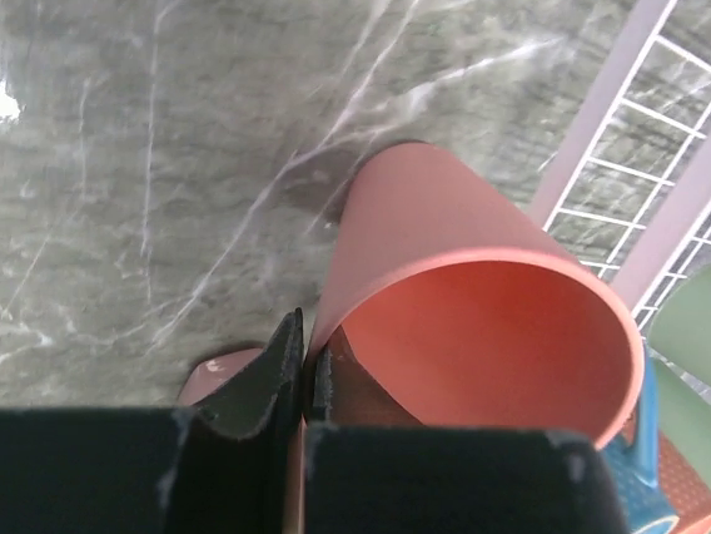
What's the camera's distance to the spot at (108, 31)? Roughly 6.1 inches
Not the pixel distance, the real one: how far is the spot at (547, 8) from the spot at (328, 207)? Roughly 5.4 inches
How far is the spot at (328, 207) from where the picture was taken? Roughly 9.1 inches
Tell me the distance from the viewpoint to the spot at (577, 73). Roughly 10.1 inches
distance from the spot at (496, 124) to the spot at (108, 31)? Roughly 7.1 inches
